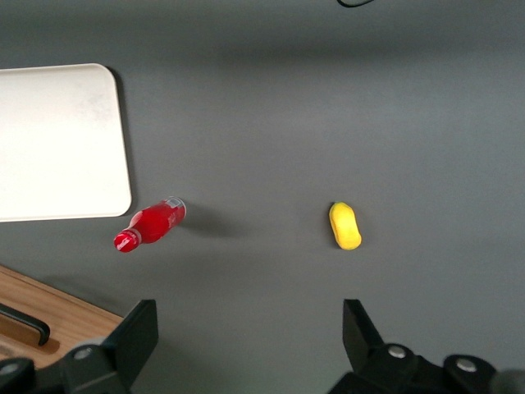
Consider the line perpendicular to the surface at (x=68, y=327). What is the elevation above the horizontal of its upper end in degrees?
12 degrees

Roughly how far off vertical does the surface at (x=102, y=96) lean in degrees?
90 degrees

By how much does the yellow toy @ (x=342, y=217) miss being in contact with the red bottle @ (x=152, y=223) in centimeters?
25cm

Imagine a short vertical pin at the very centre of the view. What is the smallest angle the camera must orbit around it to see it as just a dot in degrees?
10 degrees

